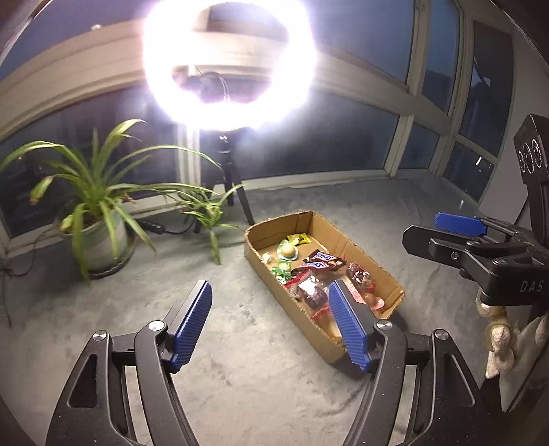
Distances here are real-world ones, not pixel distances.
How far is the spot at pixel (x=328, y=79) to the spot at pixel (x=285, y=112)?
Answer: 6.1 in.
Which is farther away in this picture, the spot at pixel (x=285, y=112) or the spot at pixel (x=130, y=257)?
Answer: The spot at pixel (x=285, y=112).
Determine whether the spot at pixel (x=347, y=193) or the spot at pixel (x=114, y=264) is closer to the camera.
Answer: The spot at pixel (x=114, y=264).
